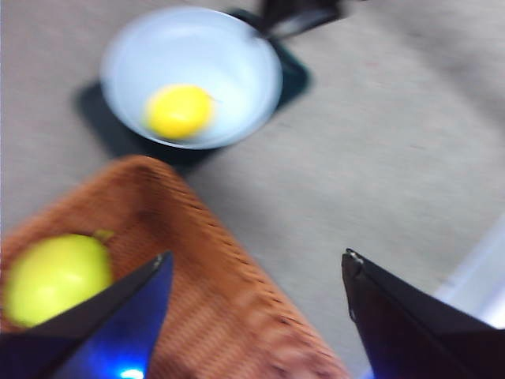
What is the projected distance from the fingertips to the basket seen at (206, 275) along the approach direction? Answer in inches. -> ~7.7 inches
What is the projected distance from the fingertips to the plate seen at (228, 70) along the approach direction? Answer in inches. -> ~15.4 inches
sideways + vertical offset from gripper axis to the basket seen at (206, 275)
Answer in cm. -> left 5.3 centimeters; down 13.7 centimeters
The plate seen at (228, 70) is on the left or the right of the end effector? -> left
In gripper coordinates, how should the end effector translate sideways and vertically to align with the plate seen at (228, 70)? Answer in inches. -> left 1.6 inches; up 2.1 inches
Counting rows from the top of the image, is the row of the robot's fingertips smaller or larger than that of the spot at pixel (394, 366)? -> smaller
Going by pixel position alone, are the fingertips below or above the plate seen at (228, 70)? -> below
